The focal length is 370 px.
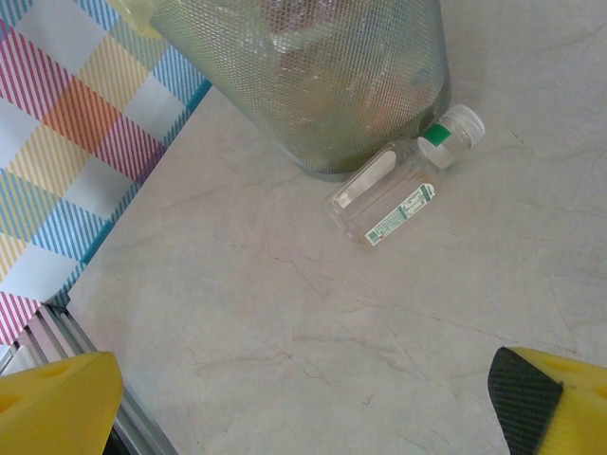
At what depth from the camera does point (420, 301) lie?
1.094ft

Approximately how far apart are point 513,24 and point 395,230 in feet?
0.90

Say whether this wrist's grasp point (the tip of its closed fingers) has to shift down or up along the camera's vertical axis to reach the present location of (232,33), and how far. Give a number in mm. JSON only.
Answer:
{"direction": "up", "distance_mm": 168}

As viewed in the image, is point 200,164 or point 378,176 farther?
point 200,164

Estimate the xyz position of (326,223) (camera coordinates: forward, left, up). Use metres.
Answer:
(0.421, -0.031, 0.006)

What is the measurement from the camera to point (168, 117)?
0.70 metres

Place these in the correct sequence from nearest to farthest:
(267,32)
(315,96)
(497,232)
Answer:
(267,32)
(315,96)
(497,232)

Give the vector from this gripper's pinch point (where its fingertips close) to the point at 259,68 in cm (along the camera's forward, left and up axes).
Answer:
(18.9, 3.1, 15.7)

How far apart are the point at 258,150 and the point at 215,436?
36.1cm

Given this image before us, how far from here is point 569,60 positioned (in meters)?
0.36

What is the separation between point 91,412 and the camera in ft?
0.27

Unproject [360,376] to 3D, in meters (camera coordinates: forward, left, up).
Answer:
(0.331, -0.055, -0.132)

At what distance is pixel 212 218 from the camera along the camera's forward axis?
519mm

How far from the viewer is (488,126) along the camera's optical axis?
0.37m

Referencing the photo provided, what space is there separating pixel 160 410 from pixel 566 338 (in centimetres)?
40.6

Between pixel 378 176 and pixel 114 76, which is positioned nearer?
pixel 378 176

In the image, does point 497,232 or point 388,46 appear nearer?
point 388,46

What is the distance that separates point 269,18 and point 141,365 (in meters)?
0.42

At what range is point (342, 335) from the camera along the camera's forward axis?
35.6 centimetres

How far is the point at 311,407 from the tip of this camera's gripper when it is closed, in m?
0.28

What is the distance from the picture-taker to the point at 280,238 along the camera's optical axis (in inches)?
17.48

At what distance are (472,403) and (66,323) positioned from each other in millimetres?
596

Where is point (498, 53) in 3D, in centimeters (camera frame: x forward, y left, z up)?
(40.5, -21.9, 19.2)

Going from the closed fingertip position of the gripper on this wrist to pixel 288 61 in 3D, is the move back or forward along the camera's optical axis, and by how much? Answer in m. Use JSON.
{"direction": "forward", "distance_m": 0.180}

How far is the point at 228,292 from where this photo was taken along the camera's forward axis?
448 millimetres

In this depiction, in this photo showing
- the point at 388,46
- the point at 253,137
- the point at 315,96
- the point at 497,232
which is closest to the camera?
the point at 388,46

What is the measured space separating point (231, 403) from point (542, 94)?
0.44 metres
